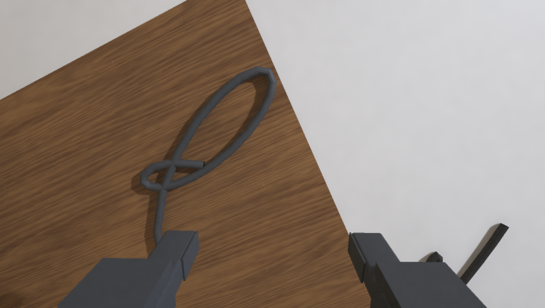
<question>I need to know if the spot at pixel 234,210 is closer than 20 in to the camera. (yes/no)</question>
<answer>Yes.</answer>
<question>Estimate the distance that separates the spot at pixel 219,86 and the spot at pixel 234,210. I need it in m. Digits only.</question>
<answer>0.098</answer>
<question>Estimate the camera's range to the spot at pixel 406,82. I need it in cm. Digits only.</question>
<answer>19.7</answer>
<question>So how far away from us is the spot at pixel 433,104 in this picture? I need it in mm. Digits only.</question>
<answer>201</answer>
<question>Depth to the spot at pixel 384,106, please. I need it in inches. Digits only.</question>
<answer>7.9</answer>
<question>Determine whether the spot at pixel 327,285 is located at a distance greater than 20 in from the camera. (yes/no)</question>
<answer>No.</answer>
